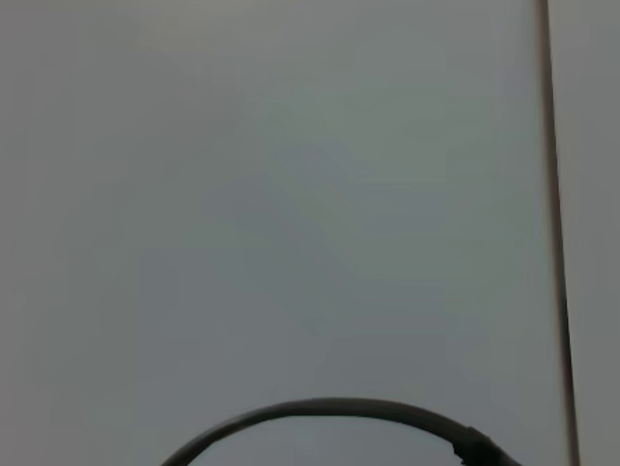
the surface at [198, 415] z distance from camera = 0.473m.
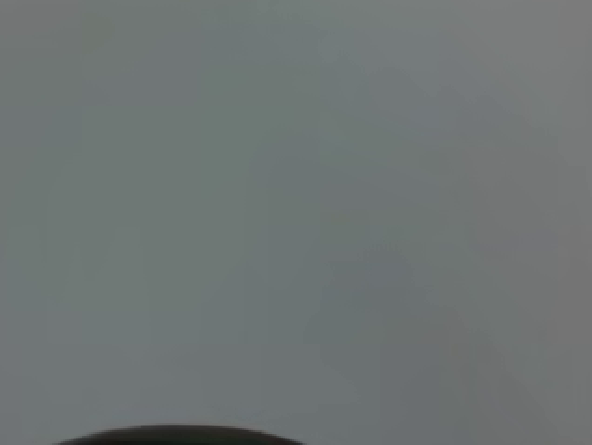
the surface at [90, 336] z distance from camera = 0.462m.
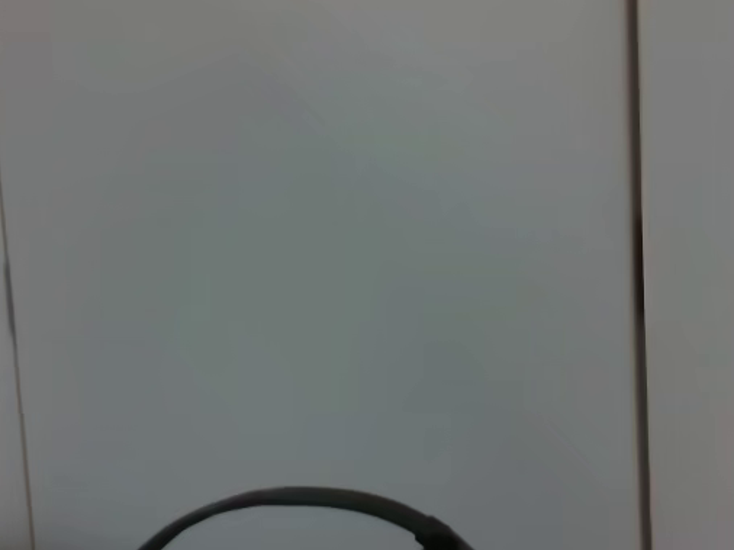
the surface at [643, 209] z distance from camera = 0.376m.
